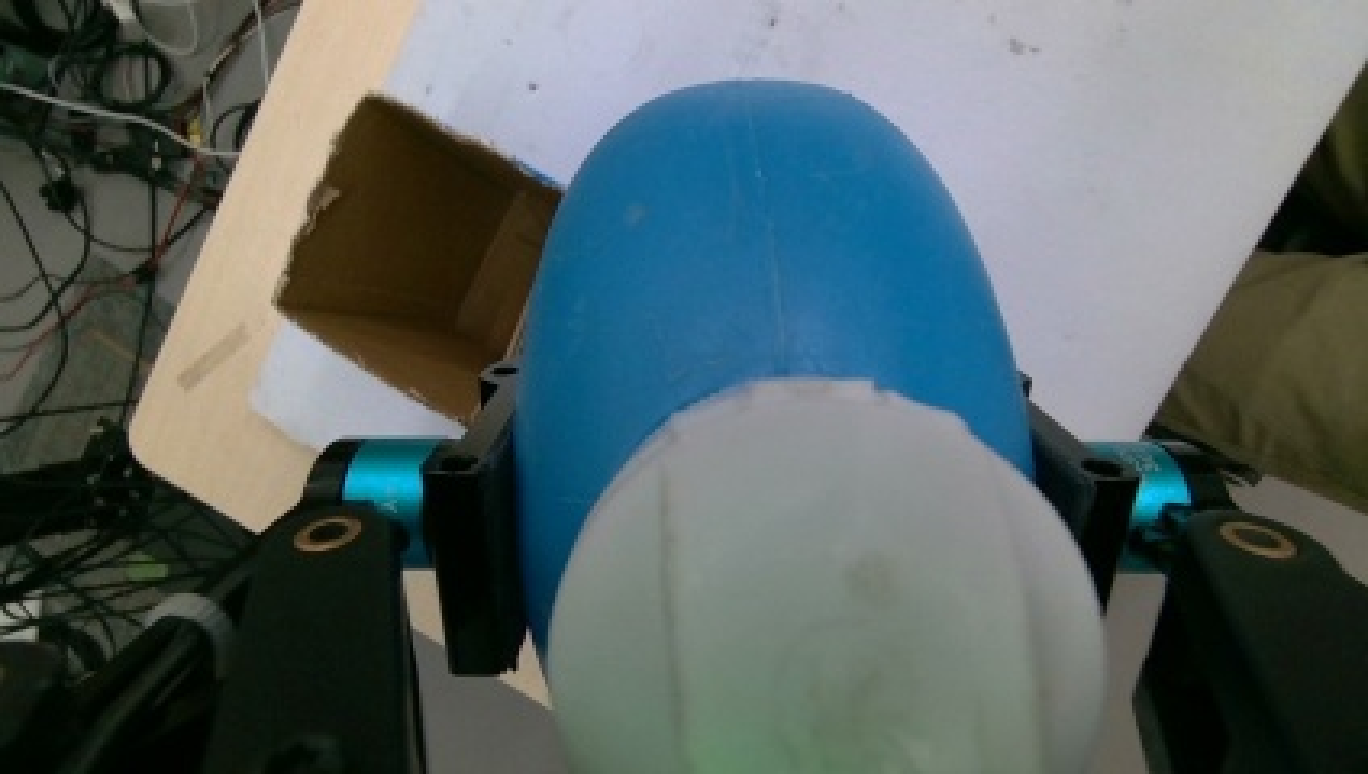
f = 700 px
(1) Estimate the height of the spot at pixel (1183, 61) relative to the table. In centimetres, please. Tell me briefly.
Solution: It's 0.0 cm up.
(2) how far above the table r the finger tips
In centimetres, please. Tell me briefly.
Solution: I'd estimate 31.1 cm.
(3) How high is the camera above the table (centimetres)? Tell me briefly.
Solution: The camera is at 42.4 cm.
